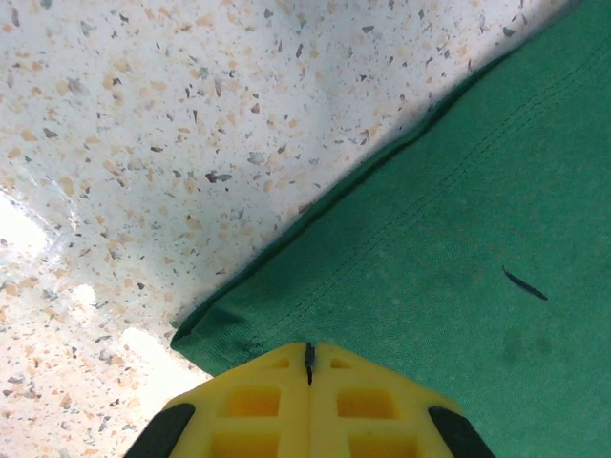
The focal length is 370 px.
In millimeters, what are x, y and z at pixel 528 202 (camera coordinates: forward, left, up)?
(131, -79, 9)

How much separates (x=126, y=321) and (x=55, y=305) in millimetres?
18

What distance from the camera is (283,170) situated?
10.3 centimetres

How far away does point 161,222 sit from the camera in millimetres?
97

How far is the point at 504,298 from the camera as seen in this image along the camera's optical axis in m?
0.141

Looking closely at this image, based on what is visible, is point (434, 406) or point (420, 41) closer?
point (434, 406)

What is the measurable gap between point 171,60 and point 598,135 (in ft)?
0.468

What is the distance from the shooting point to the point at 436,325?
135mm

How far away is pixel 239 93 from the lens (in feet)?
0.308

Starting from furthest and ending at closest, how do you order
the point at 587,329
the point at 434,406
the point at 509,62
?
the point at 587,329 > the point at 509,62 > the point at 434,406

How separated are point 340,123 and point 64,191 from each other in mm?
72

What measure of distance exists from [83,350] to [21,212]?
0.040m

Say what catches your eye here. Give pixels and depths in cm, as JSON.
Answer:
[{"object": "green hem", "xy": [377, 205], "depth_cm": 11.2}]

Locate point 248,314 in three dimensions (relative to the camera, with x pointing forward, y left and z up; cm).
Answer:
(10.9, 1.7, -2.5)

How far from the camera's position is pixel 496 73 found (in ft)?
0.363

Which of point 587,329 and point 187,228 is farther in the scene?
point 587,329

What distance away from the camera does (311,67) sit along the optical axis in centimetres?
9.7

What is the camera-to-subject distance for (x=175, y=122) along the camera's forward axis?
0.091 meters
